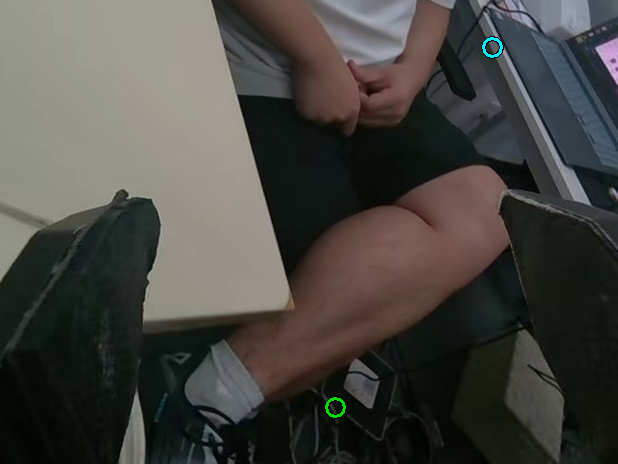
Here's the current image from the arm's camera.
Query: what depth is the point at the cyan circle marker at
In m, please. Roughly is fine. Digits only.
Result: 0.92
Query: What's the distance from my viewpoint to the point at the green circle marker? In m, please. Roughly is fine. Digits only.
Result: 0.91
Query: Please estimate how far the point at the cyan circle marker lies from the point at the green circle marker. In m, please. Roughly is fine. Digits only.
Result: 0.73
